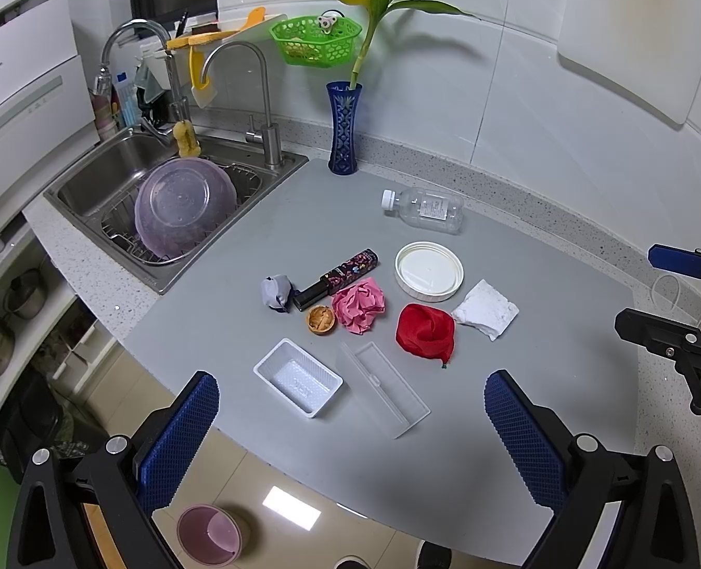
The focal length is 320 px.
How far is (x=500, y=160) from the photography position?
1.590 ft

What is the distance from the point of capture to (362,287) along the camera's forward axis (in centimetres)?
35.8

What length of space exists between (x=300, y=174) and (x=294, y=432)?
463 mm

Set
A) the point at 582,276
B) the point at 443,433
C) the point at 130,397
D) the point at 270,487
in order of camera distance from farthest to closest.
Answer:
the point at 130,397 > the point at 270,487 > the point at 582,276 > the point at 443,433

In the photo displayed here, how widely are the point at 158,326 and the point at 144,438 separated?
1.195ft

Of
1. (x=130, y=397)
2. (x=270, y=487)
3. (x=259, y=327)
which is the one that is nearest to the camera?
(x=259, y=327)

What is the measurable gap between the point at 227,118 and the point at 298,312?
60.4 centimetres

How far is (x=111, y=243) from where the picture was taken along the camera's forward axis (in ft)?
1.542

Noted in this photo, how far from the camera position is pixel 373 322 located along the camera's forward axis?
0.391 metres

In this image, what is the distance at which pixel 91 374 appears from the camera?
103.7 cm

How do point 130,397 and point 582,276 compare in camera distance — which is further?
point 130,397

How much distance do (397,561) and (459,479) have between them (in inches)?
34.24

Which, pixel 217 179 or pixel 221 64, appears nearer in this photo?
pixel 217 179

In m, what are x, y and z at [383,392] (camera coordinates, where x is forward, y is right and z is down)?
(0.335, 0.036, 0.118)

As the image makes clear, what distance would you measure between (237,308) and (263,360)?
0.104 metres

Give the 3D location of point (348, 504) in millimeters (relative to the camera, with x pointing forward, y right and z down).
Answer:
(259, -2, 214)

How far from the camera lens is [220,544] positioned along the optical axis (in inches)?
28.85

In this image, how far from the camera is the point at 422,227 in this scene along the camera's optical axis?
1.635ft

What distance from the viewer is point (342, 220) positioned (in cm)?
50.4

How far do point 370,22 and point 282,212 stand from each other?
343 millimetres

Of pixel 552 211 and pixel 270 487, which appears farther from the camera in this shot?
pixel 270 487

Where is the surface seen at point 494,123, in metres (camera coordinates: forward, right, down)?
(0.445, 0.238, -0.268)

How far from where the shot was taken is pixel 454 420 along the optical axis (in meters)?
0.314
